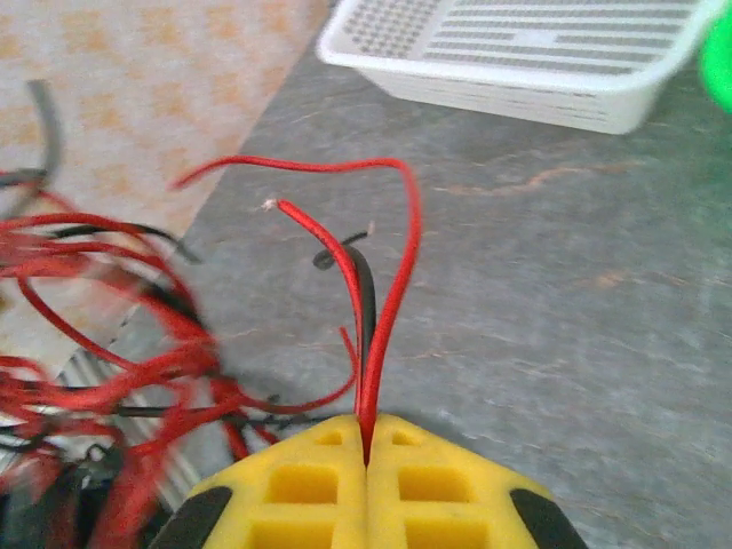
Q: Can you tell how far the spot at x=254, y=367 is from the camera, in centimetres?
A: 48.8 centimetres
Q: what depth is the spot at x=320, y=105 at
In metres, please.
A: 0.610 metres
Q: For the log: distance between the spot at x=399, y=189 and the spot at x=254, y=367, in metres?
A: 0.250 metres
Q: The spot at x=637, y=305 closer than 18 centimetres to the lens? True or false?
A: false
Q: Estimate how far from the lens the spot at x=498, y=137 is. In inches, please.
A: 17.4 inches
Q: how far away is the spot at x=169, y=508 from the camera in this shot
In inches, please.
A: 18.7 inches
